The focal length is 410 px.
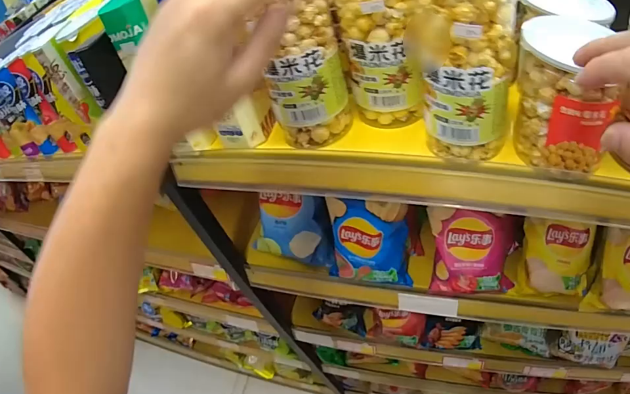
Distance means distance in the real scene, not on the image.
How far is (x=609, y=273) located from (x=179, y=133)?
56.0 centimetres

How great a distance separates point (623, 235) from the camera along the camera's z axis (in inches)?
17.03

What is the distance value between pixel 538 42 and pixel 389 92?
163 millimetres

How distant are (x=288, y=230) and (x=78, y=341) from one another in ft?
1.45

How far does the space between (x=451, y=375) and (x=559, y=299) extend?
0.57 meters

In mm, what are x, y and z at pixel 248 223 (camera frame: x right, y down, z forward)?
(-139, 53, 833)

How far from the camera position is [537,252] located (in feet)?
1.64

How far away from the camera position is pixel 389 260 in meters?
0.57

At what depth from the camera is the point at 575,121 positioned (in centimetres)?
28.5

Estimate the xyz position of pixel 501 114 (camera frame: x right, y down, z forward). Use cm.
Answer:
(17.2, -8.1, 34.6)

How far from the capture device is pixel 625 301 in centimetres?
44.3

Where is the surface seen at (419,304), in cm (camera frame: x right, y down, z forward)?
(16.2, 16.8, 60.2)

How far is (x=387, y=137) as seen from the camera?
0.43 metres

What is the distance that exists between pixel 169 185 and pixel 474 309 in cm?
49.1

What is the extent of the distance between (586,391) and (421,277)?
0.67 metres

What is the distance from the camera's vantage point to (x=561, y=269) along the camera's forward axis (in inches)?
19.18

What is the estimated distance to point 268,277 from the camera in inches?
28.17

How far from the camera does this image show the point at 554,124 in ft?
0.99
